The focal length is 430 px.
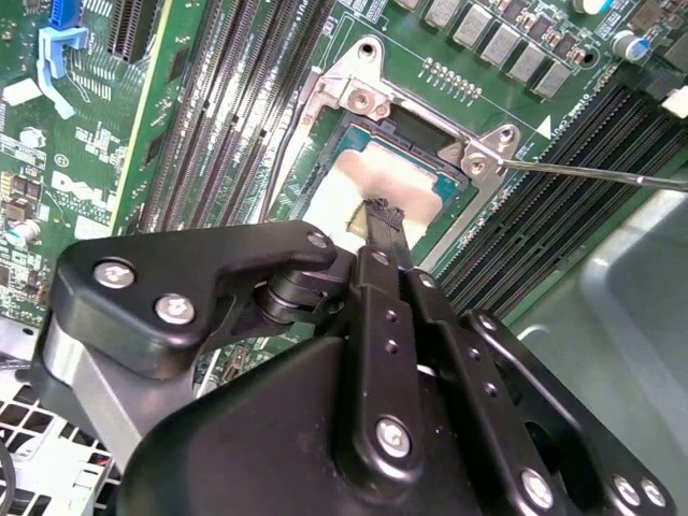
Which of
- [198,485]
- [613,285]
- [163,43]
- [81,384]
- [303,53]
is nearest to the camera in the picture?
[198,485]

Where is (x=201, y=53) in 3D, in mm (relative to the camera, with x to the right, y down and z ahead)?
(-44, -64, 133)

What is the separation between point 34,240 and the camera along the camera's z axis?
18.0cm

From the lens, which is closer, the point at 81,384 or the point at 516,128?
the point at 81,384

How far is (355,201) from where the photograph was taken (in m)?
0.156

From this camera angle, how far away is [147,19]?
0.412 ft

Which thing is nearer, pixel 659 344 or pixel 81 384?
pixel 81 384

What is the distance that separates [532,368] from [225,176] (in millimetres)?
119

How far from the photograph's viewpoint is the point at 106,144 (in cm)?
15.4

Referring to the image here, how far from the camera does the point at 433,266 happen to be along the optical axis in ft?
0.589

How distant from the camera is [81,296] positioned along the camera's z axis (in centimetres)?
6.5

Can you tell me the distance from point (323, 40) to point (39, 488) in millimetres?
255

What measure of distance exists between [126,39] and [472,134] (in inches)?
4.46

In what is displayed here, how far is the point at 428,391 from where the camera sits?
0.289ft

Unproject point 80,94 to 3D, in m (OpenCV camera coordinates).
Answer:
(-0.090, -0.055, 0.144)

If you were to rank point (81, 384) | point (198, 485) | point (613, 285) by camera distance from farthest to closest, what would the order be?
point (613, 285) > point (81, 384) > point (198, 485)

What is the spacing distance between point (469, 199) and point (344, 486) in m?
0.125

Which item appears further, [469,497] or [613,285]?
[613,285]

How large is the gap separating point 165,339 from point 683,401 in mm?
146

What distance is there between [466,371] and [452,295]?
104 millimetres

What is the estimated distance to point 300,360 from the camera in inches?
3.05

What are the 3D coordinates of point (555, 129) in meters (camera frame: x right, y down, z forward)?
(0.073, -0.044, 0.146)

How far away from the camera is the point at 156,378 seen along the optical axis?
0.069m
